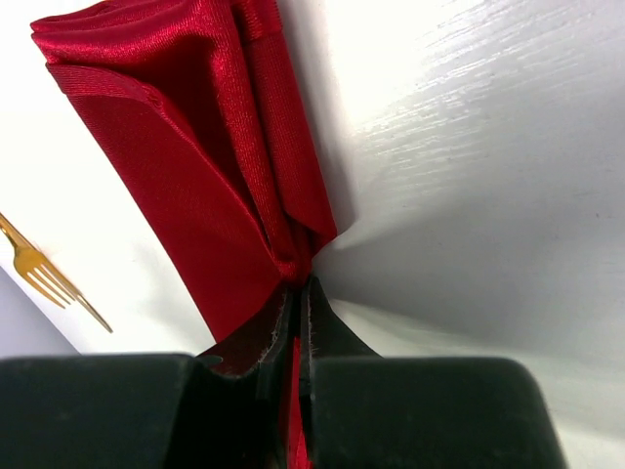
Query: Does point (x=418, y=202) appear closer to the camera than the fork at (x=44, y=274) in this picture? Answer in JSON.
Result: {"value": true}
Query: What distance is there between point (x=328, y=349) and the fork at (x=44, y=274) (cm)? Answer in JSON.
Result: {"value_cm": 38.1}
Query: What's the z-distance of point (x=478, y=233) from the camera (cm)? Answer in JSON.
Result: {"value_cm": 9.8}
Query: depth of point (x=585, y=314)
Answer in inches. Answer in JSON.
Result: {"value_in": 3.7}
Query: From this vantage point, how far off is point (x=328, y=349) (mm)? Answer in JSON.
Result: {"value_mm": 81}
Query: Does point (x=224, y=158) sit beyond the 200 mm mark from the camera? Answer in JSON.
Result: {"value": false}
